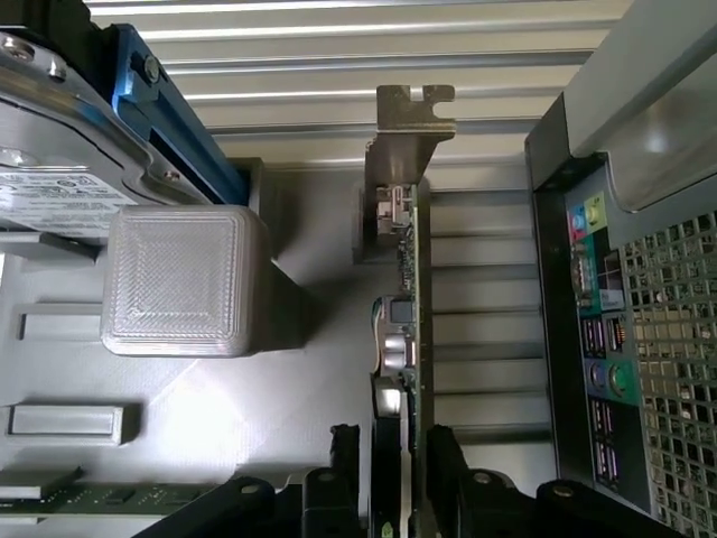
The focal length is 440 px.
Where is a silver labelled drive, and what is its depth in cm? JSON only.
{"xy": [45, 168], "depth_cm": 12.4}
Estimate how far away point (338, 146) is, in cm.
24.0
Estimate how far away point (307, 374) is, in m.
0.216
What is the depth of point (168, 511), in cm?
18.0
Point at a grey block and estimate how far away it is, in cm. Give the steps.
Location: (180, 281)
Edge pixels: (205, 205), (205, 356)
Apparent span = 356 - 205 = 151 px
Actual span: about 2.8 cm
Distance from the camera = focal length * actual span / apparent span = 440 * 2.8 / 151 = 8.2 cm
